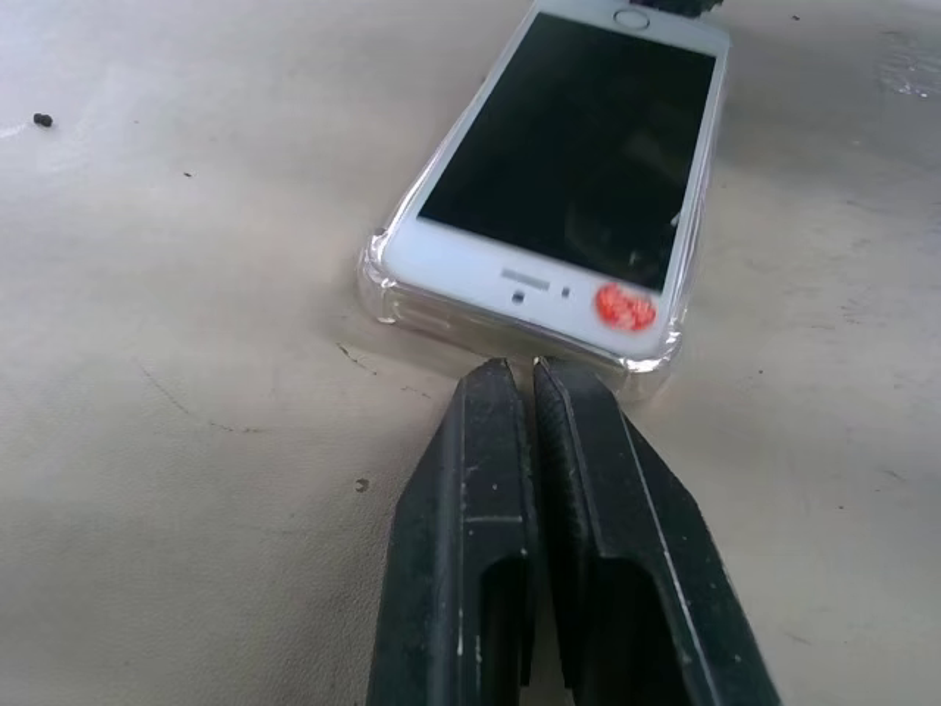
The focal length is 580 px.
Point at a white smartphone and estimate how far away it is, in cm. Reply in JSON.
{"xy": [550, 214], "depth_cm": 11.7}
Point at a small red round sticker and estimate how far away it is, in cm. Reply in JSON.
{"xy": [622, 309], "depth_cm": 10.4}
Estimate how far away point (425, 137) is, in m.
0.141
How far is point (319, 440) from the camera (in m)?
0.095
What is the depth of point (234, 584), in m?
0.082
